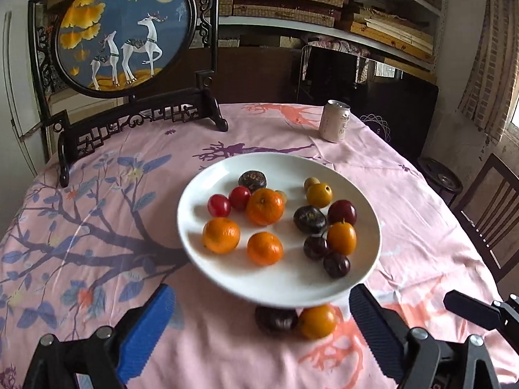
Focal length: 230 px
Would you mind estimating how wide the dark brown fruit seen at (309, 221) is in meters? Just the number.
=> 0.041
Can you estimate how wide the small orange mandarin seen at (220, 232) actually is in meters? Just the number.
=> 0.039
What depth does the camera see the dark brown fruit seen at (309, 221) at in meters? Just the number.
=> 0.274
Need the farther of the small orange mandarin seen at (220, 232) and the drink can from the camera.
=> drink can
